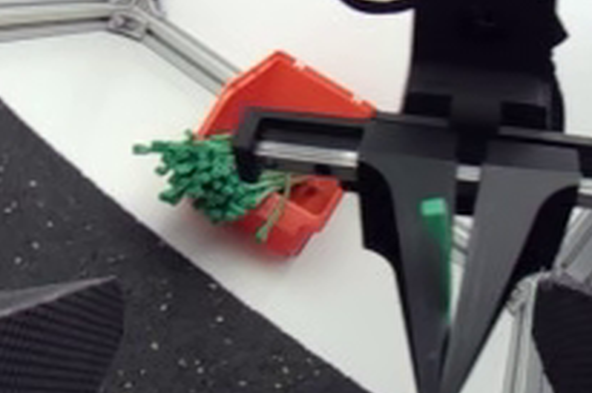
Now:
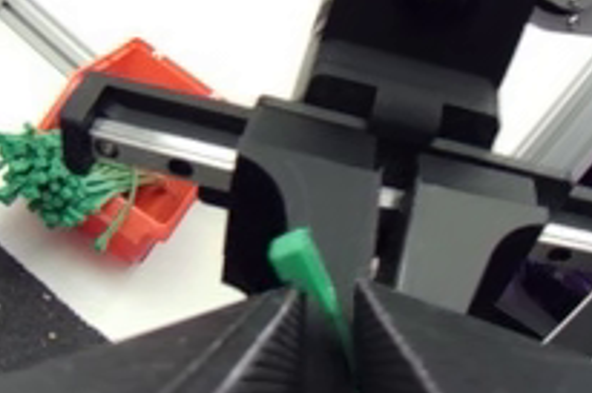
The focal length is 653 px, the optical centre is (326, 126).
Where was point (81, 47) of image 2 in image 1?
[225, 64]
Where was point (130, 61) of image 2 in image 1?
[274, 73]
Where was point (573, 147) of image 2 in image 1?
out of view
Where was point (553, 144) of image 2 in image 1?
out of view
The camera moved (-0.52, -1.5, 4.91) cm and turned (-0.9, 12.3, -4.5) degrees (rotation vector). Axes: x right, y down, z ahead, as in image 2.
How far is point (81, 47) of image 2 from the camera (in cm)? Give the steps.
Same point in image 1: (225, 64)
Lens distortion: too large to triangulate
Estimated depth: about 80.5 cm
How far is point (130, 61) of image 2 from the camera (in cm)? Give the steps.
Same point in image 1: (274, 73)
Lens distortion: too large to triangulate
Estimated depth: about 68.4 cm
